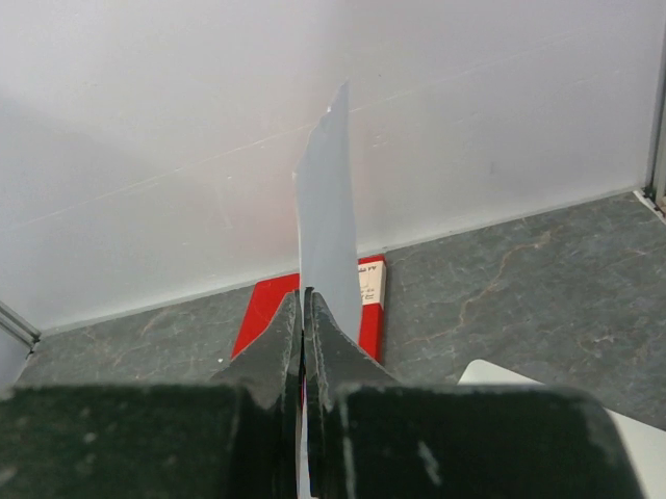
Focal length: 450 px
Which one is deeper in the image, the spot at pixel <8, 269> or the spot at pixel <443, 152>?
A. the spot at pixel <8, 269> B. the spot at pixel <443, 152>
A
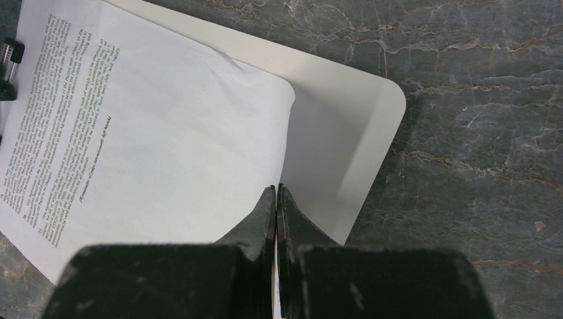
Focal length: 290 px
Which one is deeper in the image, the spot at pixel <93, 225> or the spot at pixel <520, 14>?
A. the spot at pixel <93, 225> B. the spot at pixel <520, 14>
A
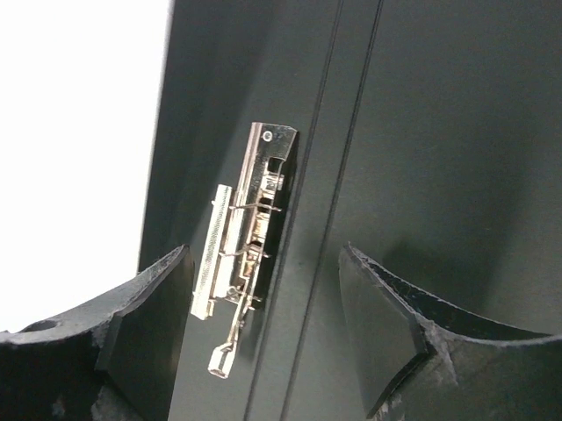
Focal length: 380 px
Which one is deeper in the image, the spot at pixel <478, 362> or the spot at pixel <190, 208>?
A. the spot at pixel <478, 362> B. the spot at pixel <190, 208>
B
